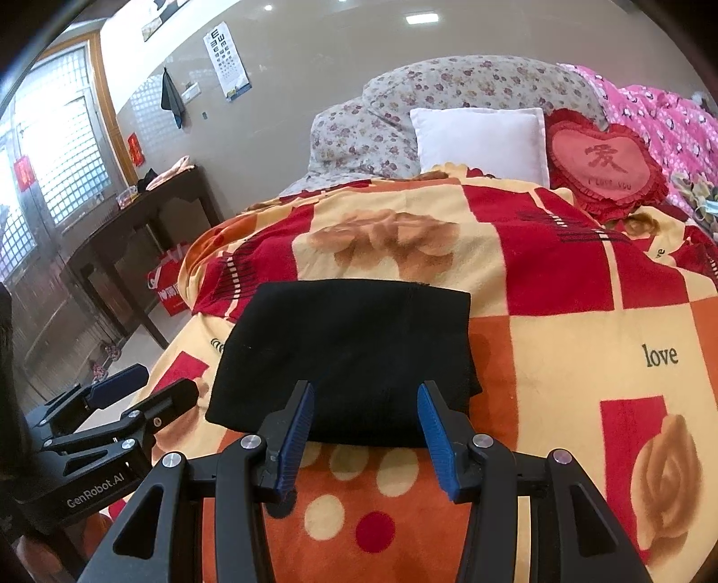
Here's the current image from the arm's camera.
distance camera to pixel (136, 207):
1.021 metres.
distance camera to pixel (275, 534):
0.157 metres.
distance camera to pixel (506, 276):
0.248 metres.
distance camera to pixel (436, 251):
0.278 metres.
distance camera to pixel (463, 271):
0.266 metres.
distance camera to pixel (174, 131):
1.184 metres.
